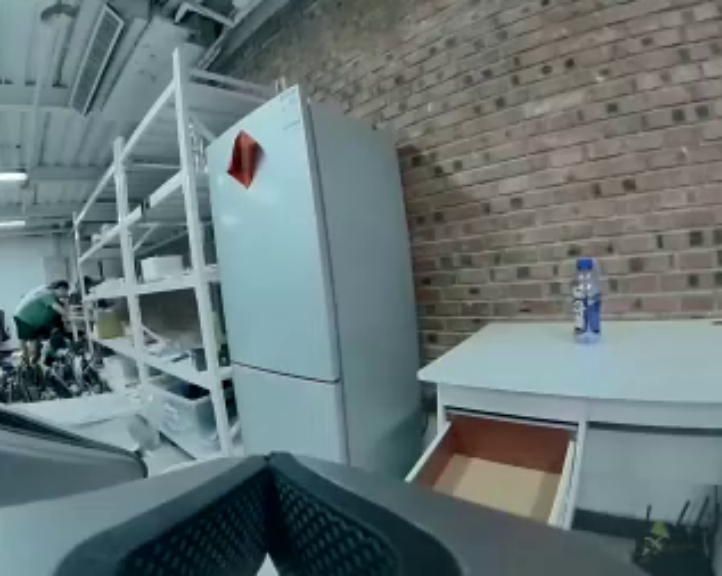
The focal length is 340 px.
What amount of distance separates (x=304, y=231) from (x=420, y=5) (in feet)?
3.67

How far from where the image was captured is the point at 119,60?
1703 millimetres

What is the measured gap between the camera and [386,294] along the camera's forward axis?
47.06 inches

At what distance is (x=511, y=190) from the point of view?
1.19 metres

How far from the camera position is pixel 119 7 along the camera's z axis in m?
1.35

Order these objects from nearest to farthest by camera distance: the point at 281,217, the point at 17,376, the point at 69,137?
the point at 281,217 < the point at 17,376 < the point at 69,137

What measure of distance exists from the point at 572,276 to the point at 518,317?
0.23 metres

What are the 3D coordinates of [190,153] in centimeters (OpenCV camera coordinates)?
(-63.4, -52.8, 117.1)

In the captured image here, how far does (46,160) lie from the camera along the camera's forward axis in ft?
9.89

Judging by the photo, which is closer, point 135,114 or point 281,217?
point 281,217

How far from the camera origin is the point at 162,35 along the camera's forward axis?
1604 mm

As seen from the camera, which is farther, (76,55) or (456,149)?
(76,55)

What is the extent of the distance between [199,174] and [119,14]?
1311mm

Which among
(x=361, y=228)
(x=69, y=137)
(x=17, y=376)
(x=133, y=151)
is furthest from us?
(x=69, y=137)

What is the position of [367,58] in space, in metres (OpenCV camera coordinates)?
(0.071, -1.015, 1.407)

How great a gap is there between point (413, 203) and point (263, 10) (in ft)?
5.08

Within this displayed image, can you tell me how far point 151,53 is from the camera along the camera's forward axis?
1726 mm

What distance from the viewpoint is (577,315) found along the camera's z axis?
2.819 ft

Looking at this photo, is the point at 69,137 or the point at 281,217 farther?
the point at 69,137

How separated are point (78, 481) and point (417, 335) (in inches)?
55.55

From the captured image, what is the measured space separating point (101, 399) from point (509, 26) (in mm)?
2907

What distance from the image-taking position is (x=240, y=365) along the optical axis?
46.88 inches

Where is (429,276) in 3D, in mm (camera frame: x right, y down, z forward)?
(271, -45, 1407)
